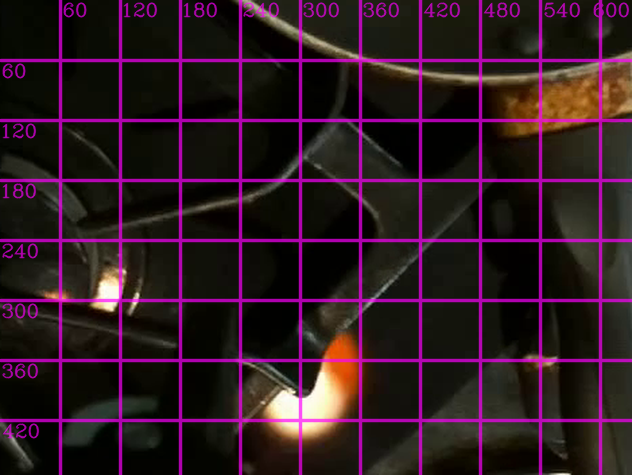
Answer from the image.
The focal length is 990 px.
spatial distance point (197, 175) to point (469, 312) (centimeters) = 11.5
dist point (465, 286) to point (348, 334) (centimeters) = 4.8
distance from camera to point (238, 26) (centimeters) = 30.6
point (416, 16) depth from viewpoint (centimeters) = 24.8
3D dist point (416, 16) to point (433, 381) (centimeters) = 18.0
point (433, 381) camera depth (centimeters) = 38.8
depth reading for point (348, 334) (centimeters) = 37.7
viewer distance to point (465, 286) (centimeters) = 36.9
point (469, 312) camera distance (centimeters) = 37.4
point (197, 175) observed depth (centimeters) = 34.5
